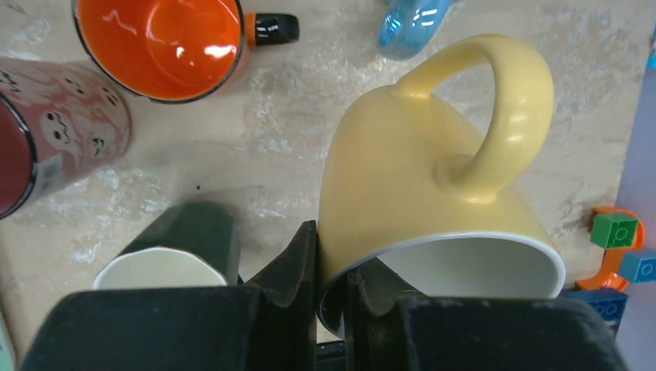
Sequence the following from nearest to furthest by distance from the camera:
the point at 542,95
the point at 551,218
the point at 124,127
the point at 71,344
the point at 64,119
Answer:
the point at 71,344 → the point at 542,95 → the point at 64,119 → the point at 124,127 → the point at 551,218

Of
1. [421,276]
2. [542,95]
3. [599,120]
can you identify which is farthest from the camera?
[599,120]

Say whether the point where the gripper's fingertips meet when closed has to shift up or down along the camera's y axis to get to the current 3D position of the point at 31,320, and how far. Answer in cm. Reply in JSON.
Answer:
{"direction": "down", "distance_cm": 9.8}

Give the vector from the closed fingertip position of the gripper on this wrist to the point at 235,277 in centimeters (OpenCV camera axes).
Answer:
(-7.2, 3.9, 10.3)

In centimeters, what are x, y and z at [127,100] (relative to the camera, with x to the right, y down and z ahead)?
(-16.8, -7.3, 27.1)

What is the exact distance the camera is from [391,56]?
0.784 feet

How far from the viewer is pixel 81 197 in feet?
0.949

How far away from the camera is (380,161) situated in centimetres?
10.6

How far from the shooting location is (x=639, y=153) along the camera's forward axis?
0.361 m

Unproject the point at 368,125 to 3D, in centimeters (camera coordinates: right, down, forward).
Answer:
(1.2, -2.3, 12.1)

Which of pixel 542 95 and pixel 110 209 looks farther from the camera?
pixel 110 209

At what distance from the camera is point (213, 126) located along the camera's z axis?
28.8 centimetres

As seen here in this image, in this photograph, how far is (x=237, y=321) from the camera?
0.032 m

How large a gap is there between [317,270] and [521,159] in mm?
57

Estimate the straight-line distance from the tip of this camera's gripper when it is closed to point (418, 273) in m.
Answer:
0.041

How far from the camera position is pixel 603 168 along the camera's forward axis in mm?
359

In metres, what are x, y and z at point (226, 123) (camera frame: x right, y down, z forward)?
(-0.093, -0.057, 0.288)

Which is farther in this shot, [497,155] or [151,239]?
[151,239]

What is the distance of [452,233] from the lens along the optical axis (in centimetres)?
8.3

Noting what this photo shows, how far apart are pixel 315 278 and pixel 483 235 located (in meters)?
0.044

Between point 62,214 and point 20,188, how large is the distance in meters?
0.147

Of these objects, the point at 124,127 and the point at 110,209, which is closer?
the point at 124,127

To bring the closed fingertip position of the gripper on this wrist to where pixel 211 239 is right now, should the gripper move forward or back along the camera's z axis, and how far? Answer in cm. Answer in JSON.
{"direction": "forward", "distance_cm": 8.9}

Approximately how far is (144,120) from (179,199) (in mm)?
73

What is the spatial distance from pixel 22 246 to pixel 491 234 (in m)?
0.382

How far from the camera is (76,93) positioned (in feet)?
0.691

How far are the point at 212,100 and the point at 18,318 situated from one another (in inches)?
11.02
